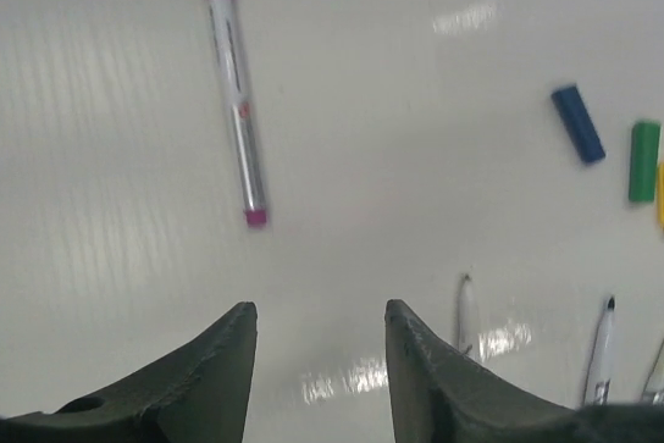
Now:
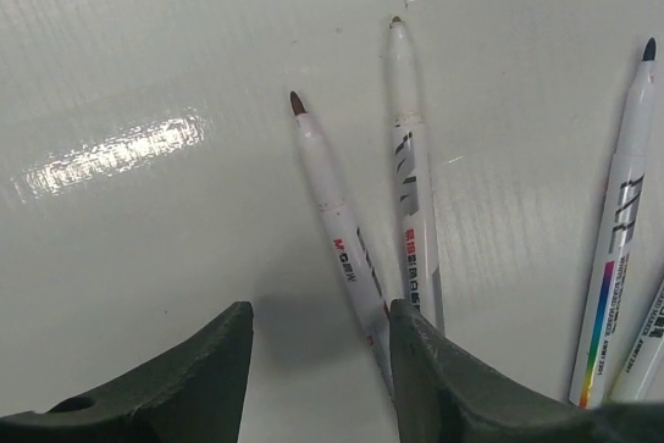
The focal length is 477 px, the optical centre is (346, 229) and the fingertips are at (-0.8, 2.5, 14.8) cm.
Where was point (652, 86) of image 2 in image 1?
[612, 327]
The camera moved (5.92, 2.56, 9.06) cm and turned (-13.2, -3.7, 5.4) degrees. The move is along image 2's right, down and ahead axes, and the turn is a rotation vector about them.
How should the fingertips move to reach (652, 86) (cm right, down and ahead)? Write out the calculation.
Same point in image 1: (612, 327)
Lens distortion: small
With the camera's turn undone = (612, 327) rotated by (13.2, 3.7, -5.4) degrees = (653, 190)
Disparity in y = 190 − 86 = 104 px
Pixels from centre = 190 − 229 = -39 px
Depth = (focal length × move down − pixels from centre × move ahead) / disparity = (477 × 2.56 − (-39) × 9.06) / 104 = (1221.12 − (-353.34)) / 104 = 1574.46 / 104 = 15.1 cm
Right of the camera = (x − centre x) × depth / focal length = (652 − 346) × 15.1 / 477 = 9.7 cm
Down from the camera = (y − centre y) × depth / focal length = (86 − 229) × 15.1 / 477 = -4.5 cm
From the fingertips = (right, down, depth) − fingertips = (9.7, -4.5, 15.1) − (-0.8, 2.5, 14.8) = (10.5, -7.0, 0.3) cm
Would the fingertips close on that exact spot? no
